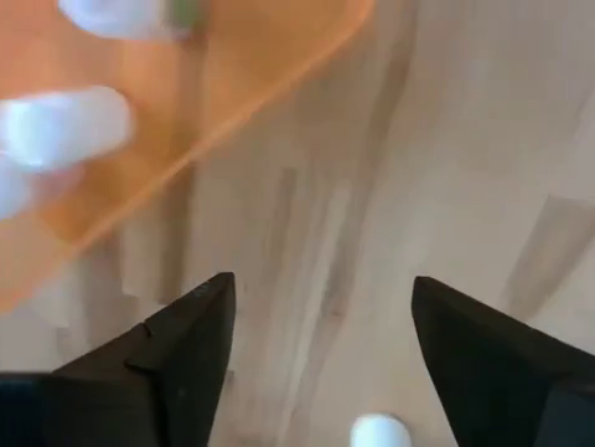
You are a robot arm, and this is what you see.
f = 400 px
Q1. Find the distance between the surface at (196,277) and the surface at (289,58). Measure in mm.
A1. 145 mm

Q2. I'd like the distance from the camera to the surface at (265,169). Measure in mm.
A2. 223 mm

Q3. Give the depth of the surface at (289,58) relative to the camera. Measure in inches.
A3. 7.8 in

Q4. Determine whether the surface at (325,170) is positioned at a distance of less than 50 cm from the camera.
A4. yes

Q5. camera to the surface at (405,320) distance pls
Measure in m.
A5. 0.250 m

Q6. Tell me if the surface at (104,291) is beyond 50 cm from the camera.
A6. no

